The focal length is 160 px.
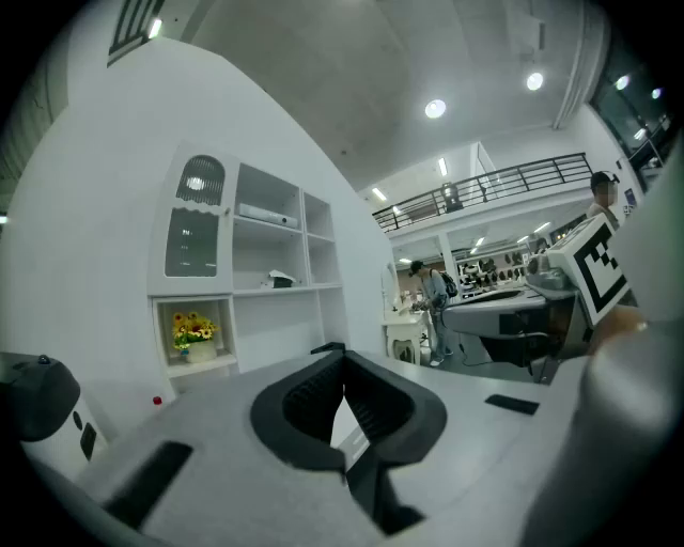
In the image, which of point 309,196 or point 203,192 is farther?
point 309,196

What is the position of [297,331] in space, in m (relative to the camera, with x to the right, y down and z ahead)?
(-0.292, 0.390, 1.012)

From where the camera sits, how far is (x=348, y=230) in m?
1.805

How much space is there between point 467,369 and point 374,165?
5012 millimetres

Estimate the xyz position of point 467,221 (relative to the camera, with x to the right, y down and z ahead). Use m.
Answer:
(3.237, -1.325, 3.443)

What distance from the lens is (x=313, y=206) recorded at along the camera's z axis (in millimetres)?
1150

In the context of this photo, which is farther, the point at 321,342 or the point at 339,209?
the point at 339,209

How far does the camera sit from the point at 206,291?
46.1 cm

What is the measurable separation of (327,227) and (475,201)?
4.627m

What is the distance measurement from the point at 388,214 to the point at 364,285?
368.3cm

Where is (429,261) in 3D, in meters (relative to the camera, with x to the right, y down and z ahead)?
(2.908, -0.393, 4.995)

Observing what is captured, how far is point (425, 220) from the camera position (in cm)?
402.9

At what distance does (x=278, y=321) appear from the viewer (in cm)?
91.4

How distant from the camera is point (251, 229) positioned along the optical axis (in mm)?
721

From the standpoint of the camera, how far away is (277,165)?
1.069 m

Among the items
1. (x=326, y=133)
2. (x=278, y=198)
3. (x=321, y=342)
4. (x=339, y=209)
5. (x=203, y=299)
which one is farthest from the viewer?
(x=326, y=133)

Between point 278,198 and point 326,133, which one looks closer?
point 278,198

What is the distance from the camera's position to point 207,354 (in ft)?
1.530

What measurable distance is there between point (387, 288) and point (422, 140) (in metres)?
3.942

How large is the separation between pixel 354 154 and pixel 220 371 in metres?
4.939

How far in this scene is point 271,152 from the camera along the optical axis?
1.038 meters

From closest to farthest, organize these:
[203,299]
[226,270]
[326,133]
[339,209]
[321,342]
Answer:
[203,299], [226,270], [321,342], [339,209], [326,133]

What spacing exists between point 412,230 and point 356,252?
10.423 feet
